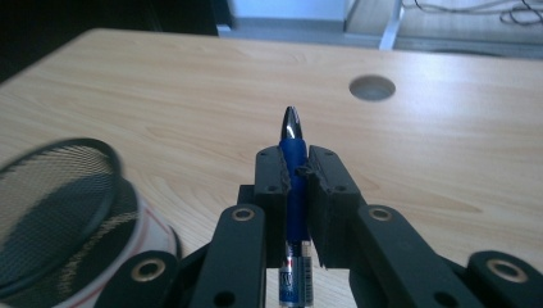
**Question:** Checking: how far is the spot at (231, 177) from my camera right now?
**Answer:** Estimated at 0.257 meters.

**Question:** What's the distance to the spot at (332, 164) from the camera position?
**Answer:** The depth is 0.091 meters.

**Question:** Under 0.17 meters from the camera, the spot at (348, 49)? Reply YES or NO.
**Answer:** NO.

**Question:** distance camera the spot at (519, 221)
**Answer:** The depth is 0.196 meters.

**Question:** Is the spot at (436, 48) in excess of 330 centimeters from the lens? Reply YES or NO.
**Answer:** NO.

